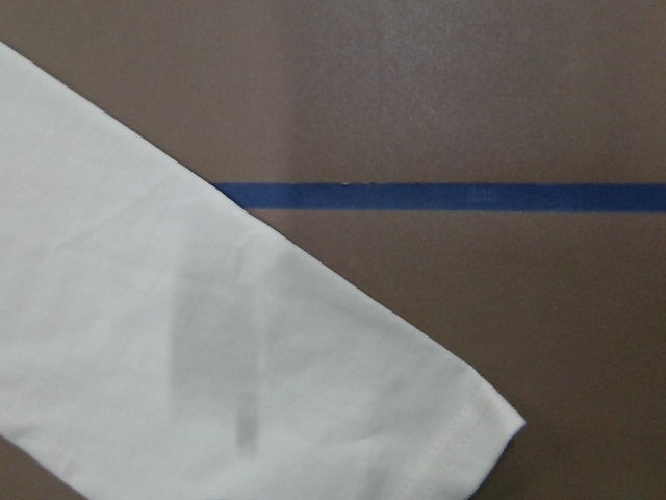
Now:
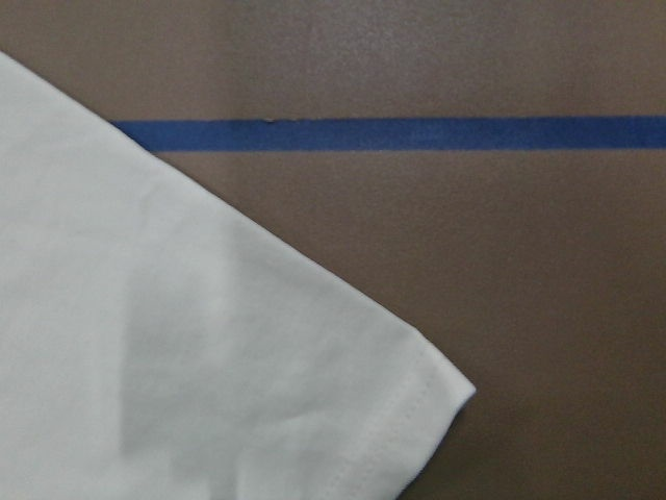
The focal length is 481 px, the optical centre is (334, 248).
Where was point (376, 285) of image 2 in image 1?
[436, 327]
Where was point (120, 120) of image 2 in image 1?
[219, 182]
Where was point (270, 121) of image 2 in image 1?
[346, 184]
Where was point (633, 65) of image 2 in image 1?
out of view
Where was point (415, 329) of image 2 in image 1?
[471, 367]
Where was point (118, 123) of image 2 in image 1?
[218, 185]
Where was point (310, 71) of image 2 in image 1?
[381, 142]
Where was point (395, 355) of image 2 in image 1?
[453, 389]
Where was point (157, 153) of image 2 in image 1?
[251, 211]
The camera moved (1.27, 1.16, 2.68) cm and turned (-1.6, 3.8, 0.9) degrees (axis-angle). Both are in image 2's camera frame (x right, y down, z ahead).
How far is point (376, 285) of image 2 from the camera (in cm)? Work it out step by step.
Same point in image 1: (436, 327)
Lens distortion: small
With the camera's turn undone = (436, 327) rotated by (1.6, -3.8, -0.9) degrees = (404, 311)
Shift in x = 404 − 376 = 28 px
Pixels from centre = 404 − 334 = 70 px
Depth = (focal length × move right − pixels from centre × move ahead) ÷ shift = (481 × 1.27 − 70 × 2.68) ÷ 28 = (610.87 − 187.6) ÷ 28 = 423.27 ÷ 28 = 15.1 cm
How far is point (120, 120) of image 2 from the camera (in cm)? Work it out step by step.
Same point in image 1: (219, 182)
Lens distortion: small
With the camera's turn undone = (219, 182) rotated by (1.6, -3.8, -0.9) degrees = (183, 169)
Shift in x = 183 − 120 = 63 px
Pixels from centre = 183 − 334 = -151 px
Depth = (focal length × move right − pixels from centre × move ahead) ÷ shift = (481 × 1.27 − (-151) × 2.68) ÷ 63 = (610.87 − (-404.68)) ÷ 63 = 1015.55 ÷ 63 = 16.1 cm
